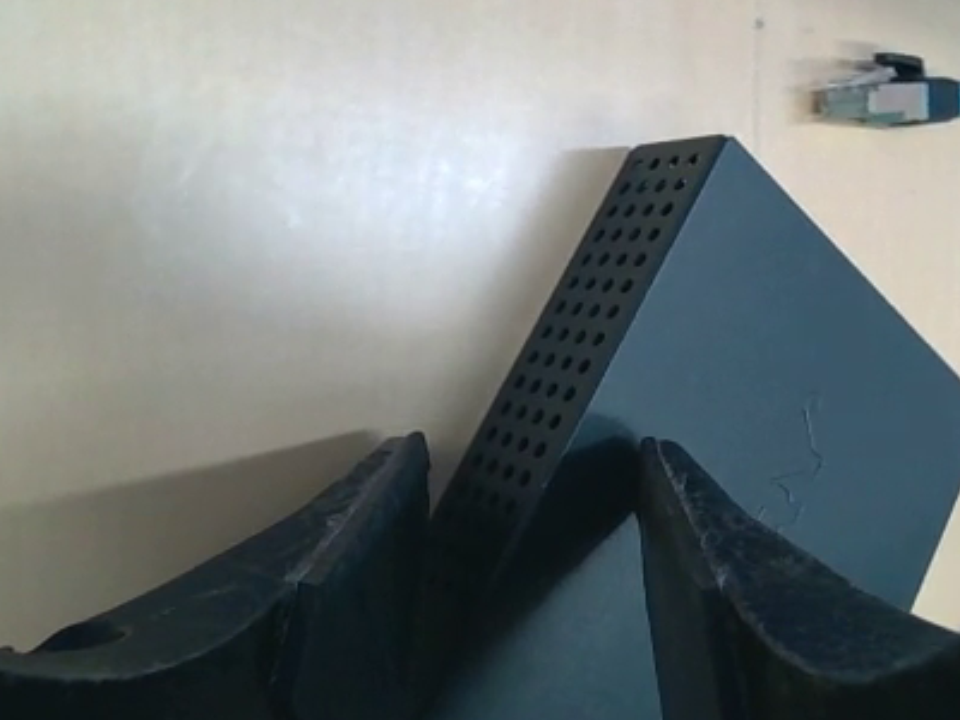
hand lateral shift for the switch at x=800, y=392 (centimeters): 4.8 right
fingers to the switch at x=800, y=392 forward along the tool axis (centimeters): 2.0
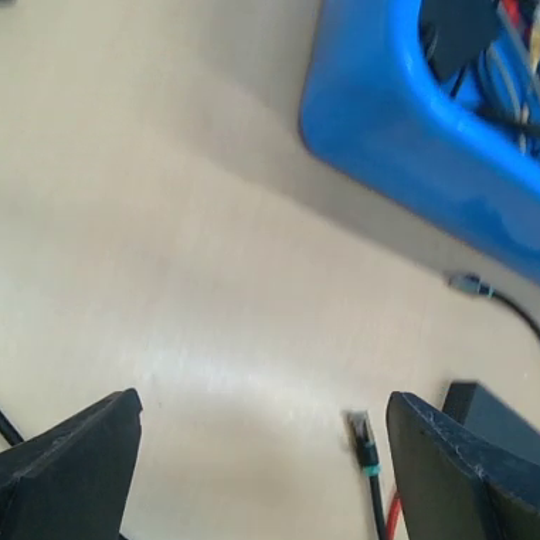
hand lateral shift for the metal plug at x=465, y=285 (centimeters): 14.3 right
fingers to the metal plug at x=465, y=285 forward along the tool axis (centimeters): 21.4
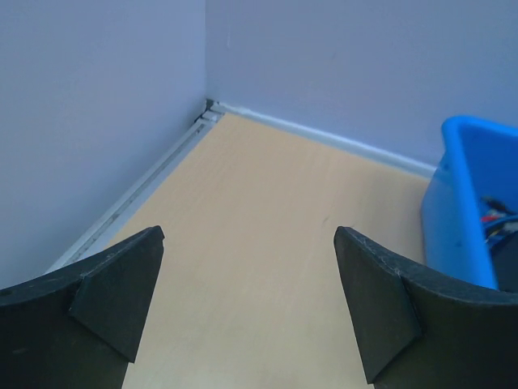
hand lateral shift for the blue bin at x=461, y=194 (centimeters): 19.1 right
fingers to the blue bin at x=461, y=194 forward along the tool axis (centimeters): 10.3
